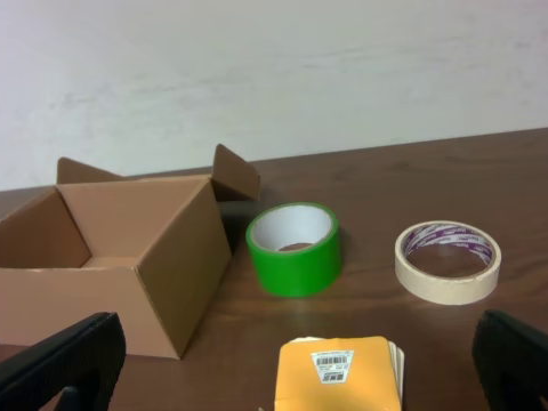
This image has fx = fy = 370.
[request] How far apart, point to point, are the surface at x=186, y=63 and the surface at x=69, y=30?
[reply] 18.6 cm
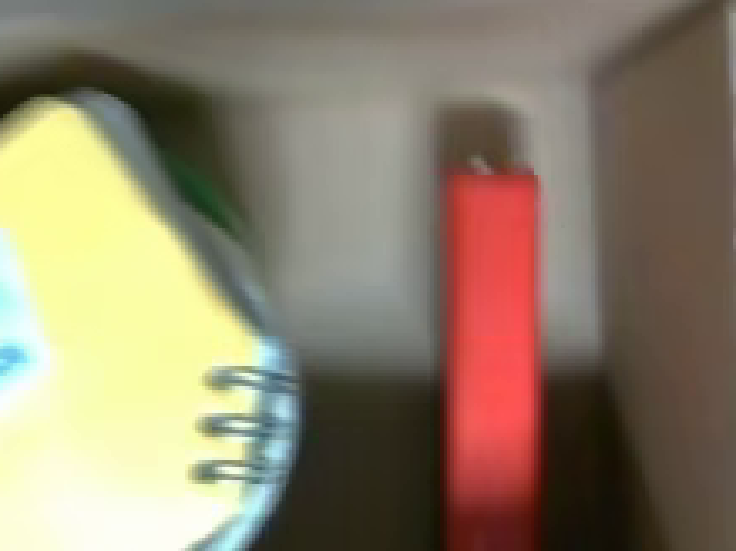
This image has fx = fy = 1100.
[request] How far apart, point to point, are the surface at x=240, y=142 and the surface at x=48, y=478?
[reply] 11.8 cm
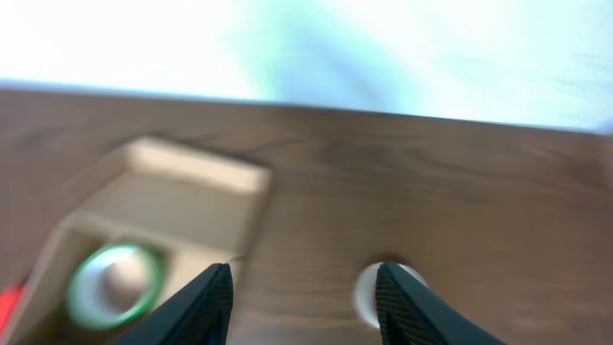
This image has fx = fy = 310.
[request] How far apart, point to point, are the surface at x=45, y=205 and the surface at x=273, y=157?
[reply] 32.9 cm
